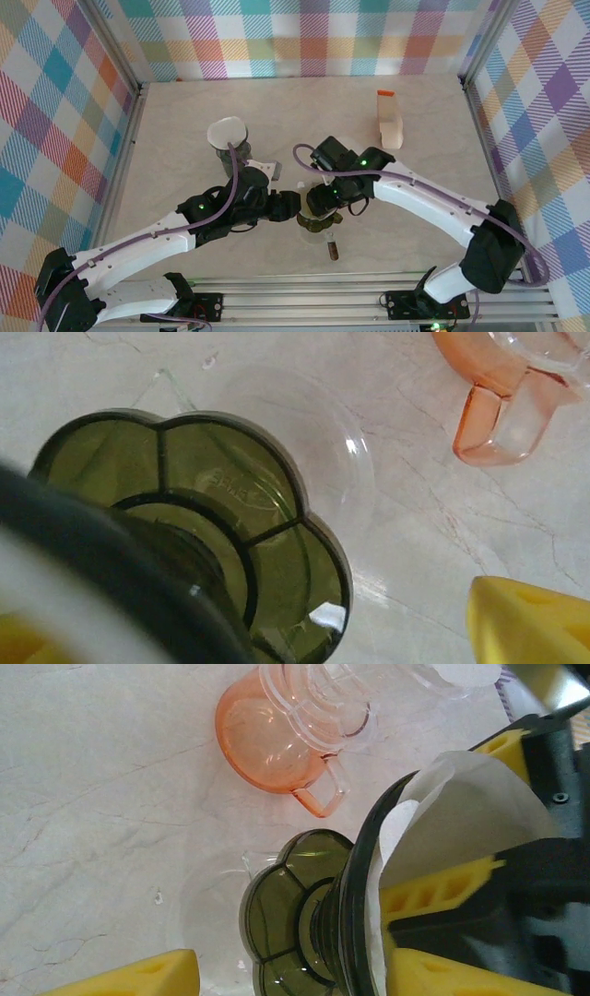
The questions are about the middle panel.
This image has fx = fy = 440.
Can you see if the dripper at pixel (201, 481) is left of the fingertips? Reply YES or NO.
YES

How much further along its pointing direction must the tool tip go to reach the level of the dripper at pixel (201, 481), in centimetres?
about 2.6 cm

